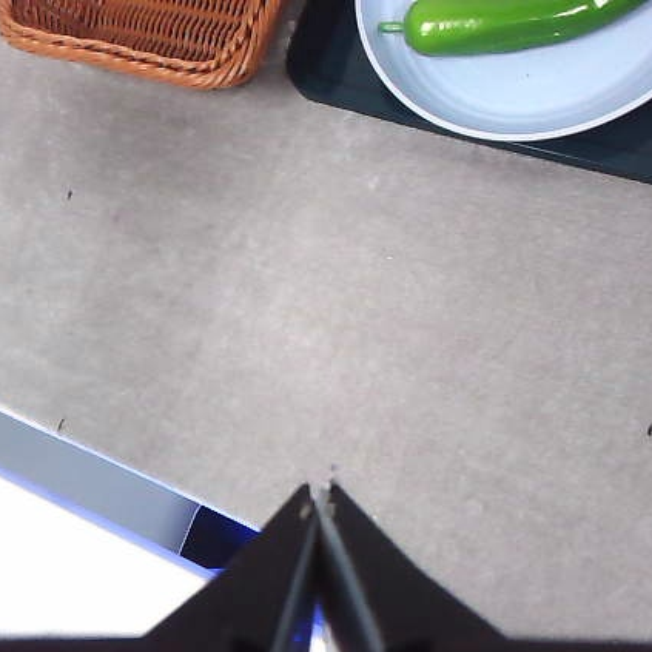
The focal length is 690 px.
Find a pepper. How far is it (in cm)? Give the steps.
Location: (507, 25)
Edge pixels: (379, 28), (600, 28)
Size in the image = 600 - 379 = 221 px
Actual size ≈ 12.1 cm
Distance = focal length × actual size / size in the image = 690 × 12.1 / 221 = 37.8 cm
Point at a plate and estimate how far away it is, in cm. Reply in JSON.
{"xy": [538, 100], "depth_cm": 38.7}
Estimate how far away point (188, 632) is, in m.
0.079
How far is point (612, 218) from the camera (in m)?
0.370
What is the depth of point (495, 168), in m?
0.395
